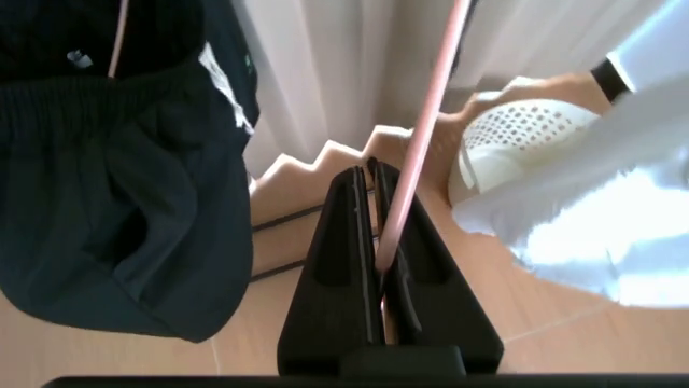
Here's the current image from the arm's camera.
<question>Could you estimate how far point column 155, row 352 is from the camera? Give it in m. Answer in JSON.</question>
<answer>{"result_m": 1.104}</answer>
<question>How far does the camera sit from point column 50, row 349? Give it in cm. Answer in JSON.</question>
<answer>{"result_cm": 111.4}</answer>
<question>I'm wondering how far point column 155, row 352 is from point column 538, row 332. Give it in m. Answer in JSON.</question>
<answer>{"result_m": 1.211}</answer>
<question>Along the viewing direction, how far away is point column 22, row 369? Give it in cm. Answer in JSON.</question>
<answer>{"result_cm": 109.3}</answer>
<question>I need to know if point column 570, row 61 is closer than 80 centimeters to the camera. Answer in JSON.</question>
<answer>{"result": false}</answer>
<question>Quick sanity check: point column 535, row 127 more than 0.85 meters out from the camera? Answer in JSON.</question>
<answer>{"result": true}</answer>
